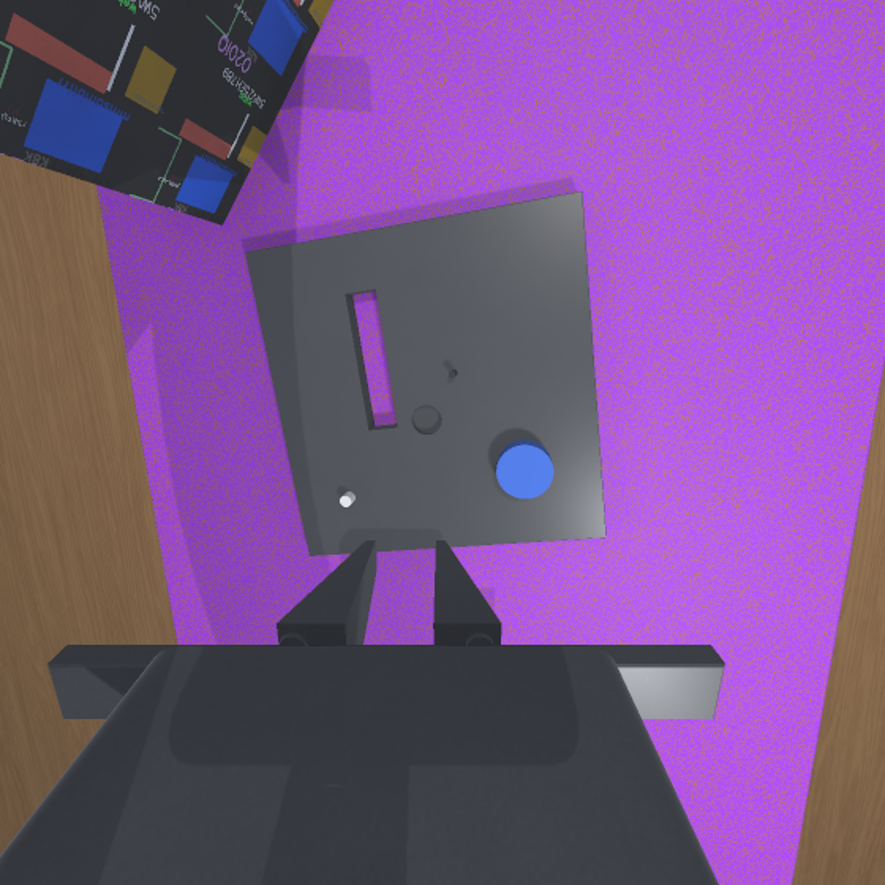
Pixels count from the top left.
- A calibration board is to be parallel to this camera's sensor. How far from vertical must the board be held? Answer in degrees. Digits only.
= 74
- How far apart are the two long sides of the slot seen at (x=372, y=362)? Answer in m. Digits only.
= 0.02
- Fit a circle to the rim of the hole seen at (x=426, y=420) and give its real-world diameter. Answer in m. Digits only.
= 0.02
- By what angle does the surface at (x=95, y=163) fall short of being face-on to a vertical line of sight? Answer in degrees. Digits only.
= 90
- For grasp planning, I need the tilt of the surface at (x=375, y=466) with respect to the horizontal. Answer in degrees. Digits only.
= 0
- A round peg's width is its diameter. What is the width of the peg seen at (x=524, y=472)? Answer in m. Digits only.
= 0.04
